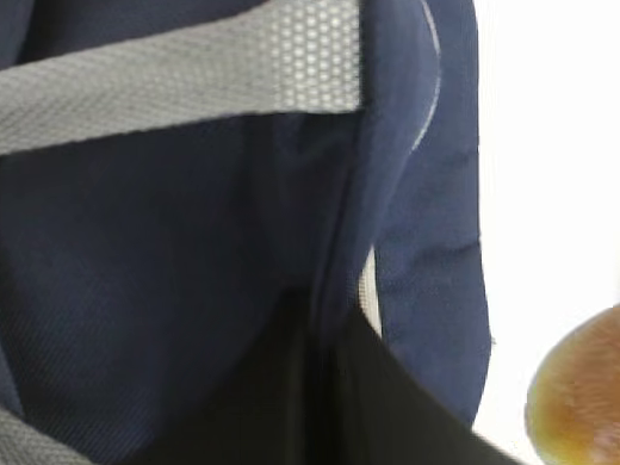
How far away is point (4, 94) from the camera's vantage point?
4.36 inches

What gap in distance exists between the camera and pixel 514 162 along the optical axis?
0.465 metres

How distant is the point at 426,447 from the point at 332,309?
42 millimetres

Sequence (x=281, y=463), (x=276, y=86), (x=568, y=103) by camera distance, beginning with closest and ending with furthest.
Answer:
(x=281, y=463)
(x=276, y=86)
(x=568, y=103)

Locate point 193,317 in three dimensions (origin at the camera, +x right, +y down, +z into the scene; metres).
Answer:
(-0.026, 0.019, 0.135)

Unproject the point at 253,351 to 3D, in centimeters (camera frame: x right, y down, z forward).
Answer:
(-0.9, 1.8, 9.2)

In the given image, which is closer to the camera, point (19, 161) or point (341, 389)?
point (341, 389)

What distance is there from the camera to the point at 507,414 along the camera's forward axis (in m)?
0.487

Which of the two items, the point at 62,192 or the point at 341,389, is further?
the point at 62,192

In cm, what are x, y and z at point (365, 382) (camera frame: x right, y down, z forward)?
(0.8, 2.1, 8.4)

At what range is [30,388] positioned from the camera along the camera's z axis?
137 mm

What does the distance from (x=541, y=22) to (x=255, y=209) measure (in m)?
0.408

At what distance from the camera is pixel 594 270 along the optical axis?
0.532m

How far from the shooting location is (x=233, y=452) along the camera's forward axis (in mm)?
65

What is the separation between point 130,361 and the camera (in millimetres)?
136

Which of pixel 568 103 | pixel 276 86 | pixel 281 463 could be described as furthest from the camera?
pixel 568 103

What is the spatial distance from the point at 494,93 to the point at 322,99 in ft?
1.211

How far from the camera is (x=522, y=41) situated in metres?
0.447

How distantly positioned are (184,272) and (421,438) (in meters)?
0.077

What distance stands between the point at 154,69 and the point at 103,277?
1.95 inches

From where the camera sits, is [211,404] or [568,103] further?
[568,103]

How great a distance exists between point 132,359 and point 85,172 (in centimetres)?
4.4

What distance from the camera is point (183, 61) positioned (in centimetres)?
10.7
